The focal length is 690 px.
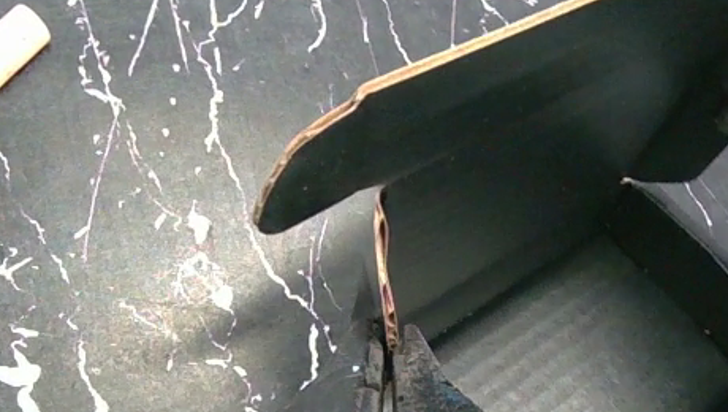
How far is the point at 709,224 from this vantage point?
266 millimetres

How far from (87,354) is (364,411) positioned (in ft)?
0.390

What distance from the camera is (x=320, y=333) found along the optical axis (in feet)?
0.680

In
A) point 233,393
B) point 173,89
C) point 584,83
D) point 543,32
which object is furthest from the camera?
point 173,89

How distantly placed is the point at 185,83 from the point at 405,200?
10.5cm

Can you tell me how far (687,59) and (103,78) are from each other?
164 millimetres

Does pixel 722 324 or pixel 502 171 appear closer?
pixel 502 171

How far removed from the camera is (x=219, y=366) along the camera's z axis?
196 mm

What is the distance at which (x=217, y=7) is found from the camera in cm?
23.0

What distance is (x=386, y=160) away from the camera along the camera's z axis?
0.408 ft

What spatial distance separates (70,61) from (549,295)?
0.556 ft

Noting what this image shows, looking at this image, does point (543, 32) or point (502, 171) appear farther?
point (502, 171)

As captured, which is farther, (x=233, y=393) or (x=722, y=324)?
(x=722, y=324)

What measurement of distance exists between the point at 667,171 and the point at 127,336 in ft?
0.549

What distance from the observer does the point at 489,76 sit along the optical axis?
12.0 cm

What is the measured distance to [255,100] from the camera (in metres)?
0.224

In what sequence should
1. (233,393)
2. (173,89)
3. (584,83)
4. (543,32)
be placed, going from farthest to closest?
(173,89) → (233,393) → (584,83) → (543,32)

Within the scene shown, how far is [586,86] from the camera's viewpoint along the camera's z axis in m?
0.145

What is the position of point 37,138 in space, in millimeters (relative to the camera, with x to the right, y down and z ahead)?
(-93, -19, 201)

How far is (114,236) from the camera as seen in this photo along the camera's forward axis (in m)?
0.198

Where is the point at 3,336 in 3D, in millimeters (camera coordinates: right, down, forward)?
(-95, 35, 182)

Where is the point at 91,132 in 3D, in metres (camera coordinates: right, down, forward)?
(-0.079, -0.021, 0.206)

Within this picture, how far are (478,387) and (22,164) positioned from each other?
151 millimetres
